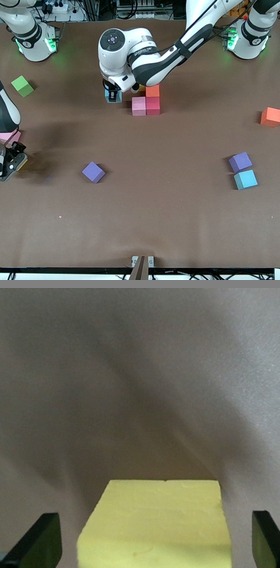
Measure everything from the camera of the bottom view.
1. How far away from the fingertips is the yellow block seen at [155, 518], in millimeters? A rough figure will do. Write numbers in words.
twenty-one millimetres
